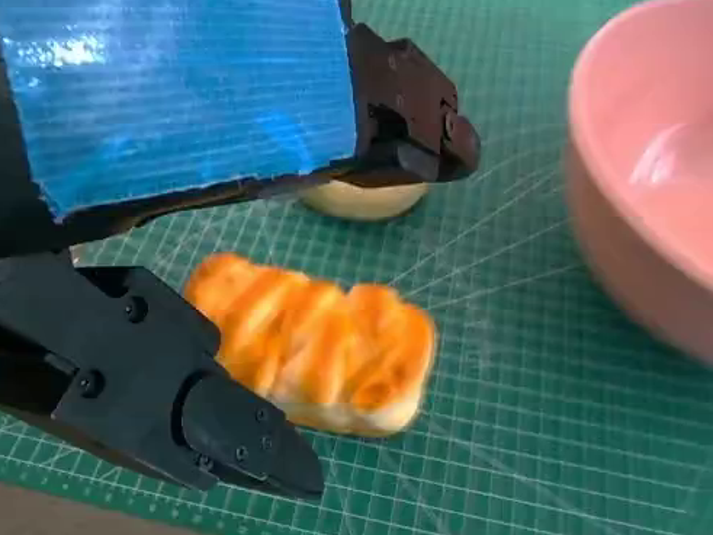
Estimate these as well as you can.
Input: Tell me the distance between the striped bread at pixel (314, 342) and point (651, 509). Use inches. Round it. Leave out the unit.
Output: 6
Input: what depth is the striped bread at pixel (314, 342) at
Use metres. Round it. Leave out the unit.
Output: 0.23
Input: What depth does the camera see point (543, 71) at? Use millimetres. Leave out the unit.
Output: 380
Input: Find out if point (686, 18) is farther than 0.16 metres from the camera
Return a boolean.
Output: True
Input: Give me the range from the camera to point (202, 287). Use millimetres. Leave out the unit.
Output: 245
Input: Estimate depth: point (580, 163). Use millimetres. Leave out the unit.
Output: 219
